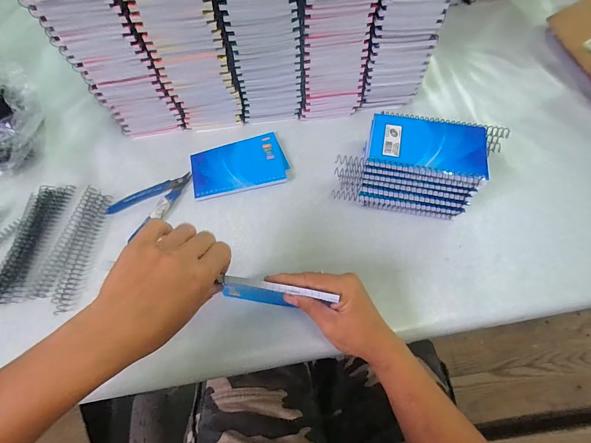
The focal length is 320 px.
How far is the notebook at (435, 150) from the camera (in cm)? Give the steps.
Opposite edges: (369, 136), (488, 154)
Physical size across the view ≈ 14.1 cm
Size in the image = √((488 - 369)² + (154 - 136)²) = 120 px
Depth = focal length · physical size / size in the image = 320 · 14.1 / 120 = 37.6 cm
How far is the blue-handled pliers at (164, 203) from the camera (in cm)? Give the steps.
Opposite edges: (106, 213), (191, 173)
Physical size across the view ≈ 13.0 cm
Size in the image = √((191 - 106)² + (213 - 173)²) = 94 px
Depth = focal length · physical size / size in the image = 320 · 13.0 / 94 = 44.3 cm
